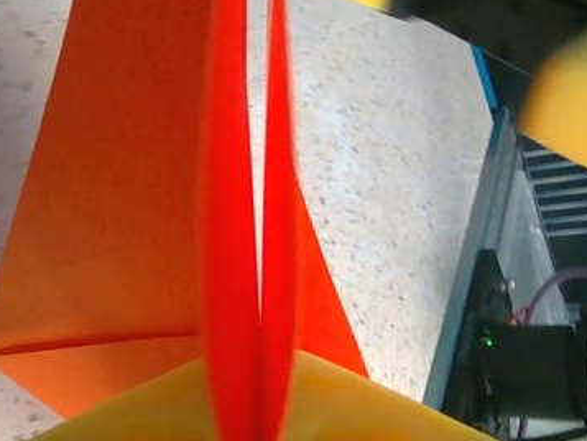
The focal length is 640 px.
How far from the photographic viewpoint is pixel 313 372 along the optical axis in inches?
3.31

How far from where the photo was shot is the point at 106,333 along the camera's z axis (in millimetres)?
118

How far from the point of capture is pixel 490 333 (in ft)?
1.533

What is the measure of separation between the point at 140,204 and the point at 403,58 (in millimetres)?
352

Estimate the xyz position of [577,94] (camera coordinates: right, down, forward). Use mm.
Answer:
(46, -21, 105)

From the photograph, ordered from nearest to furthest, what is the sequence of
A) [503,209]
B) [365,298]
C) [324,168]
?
1. [324,168]
2. [365,298]
3. [503,209]

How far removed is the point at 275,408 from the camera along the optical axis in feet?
0.240

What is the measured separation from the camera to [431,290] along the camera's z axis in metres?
0.432

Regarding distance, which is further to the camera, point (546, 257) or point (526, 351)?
point (546, 257)

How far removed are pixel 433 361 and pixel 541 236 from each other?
1.229 feet

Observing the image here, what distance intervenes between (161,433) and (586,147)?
0.272 feet

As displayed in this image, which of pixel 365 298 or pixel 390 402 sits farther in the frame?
pixel 365 298

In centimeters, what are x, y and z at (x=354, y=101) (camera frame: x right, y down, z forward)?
(3.4, -6.7, 35.8)

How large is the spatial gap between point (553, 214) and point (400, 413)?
2.408 feet

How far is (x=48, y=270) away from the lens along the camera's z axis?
12.5cm

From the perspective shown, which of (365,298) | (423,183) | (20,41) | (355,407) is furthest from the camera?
(423,183)

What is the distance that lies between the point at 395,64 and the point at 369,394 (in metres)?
0.367

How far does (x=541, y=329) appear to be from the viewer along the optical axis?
45.1cm

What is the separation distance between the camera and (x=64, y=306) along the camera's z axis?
4.84 inches

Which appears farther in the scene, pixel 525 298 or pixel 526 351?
pixel 525 298

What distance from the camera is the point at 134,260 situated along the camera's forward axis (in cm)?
11.6

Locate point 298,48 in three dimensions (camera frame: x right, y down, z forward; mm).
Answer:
(2, -84, 308)

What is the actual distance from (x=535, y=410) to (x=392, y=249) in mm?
155
